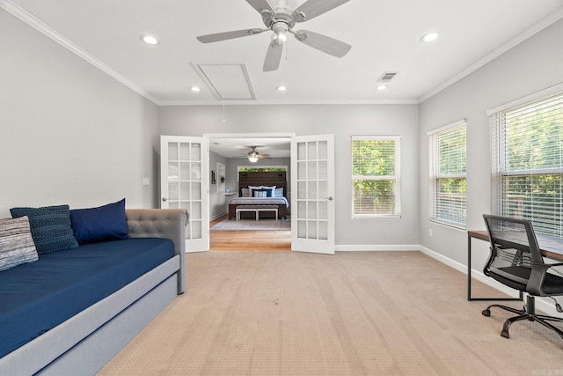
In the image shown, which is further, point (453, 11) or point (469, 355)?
point (453, 11)

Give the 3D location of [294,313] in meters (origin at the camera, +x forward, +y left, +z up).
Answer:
(2.30, -0.11, -1.11)

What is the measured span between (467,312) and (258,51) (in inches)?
130

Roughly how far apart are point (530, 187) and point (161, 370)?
3469mm

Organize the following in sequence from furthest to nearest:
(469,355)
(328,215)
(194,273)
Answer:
1. (328,215)
2. (194,273)
3. (469,355)

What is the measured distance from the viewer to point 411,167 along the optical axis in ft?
14.6

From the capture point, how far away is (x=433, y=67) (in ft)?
10.6

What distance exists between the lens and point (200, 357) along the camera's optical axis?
1.71 metres

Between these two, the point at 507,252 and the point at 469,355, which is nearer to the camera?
the point at 469,355

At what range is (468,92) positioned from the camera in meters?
3.27

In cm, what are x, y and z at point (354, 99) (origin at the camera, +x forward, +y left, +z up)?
(440, -125, 150)

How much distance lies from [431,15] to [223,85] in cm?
266

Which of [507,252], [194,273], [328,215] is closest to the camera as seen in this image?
[507,252]

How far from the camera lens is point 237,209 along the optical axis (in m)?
8.45

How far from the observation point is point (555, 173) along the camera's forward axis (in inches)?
89.0

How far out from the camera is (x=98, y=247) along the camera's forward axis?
7.22ft

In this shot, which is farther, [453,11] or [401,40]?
[401,40]

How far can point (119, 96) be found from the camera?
11.4 ft

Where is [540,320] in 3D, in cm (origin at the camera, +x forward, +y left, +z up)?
(192, -192, -98)

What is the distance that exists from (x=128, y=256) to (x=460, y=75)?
4261 mm

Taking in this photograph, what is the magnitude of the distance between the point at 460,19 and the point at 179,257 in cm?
347

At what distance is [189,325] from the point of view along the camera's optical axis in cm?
210

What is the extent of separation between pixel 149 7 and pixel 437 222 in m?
4.39
